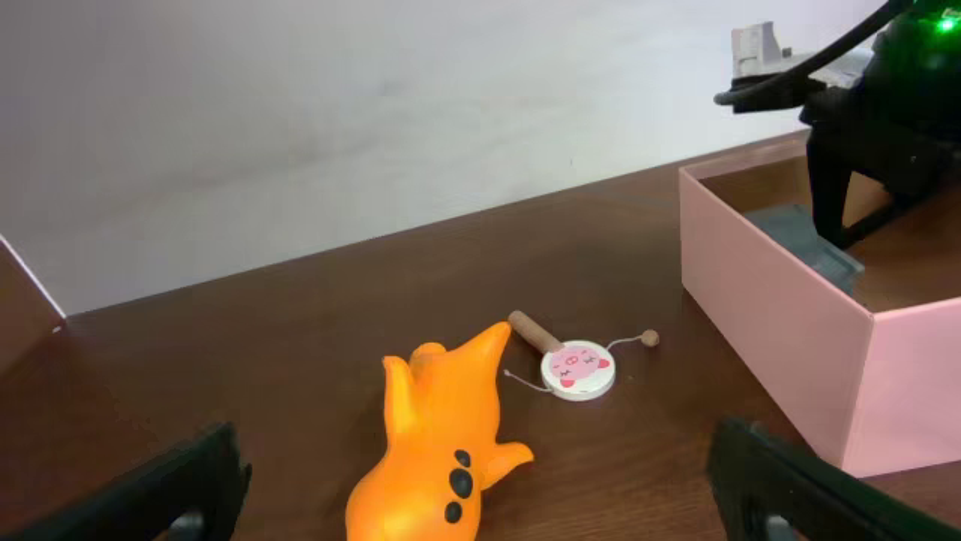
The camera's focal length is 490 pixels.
Going 20 cm along the direction the fingers point: short of the orange animal still? Answer: No
In which lateral direction, left or right, does the orange animal sit relative to the gripper? Tell me briefly. Answer: Left for the orange animal.
Would you say the end effector should go up or down, in its camera view, to point directly at the orange animal? Tell me briefly. Answer: Down.
